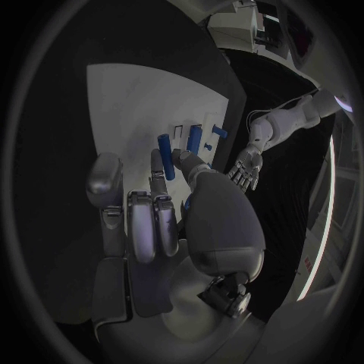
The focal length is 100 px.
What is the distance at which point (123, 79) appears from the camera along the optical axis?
0.267 ft

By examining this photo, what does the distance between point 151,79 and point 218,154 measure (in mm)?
410

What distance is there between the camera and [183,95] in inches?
6.12

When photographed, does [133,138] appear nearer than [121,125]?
No

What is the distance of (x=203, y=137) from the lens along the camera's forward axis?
0.843 ft

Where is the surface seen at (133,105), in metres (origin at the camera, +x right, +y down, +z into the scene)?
(-0.056, -0.075, 0.105)

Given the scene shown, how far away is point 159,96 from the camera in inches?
4.91

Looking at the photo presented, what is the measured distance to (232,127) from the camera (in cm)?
47.2

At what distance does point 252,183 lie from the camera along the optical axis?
0.285 meters

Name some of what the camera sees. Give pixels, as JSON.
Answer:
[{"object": "peg", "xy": [165, 157]}]

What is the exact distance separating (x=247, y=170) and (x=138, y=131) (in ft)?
1.237

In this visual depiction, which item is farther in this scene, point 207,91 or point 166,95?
point 207,91

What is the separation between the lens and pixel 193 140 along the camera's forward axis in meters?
0.189

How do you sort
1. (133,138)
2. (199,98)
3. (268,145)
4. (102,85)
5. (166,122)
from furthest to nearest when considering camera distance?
(268,145), (199,98), (166,122), (133,138), (102,85)

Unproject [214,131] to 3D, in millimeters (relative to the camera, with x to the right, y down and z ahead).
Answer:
(102, -119, 277)

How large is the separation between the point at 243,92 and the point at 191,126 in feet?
1.712

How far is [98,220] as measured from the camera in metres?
0.127

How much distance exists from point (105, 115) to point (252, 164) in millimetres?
415
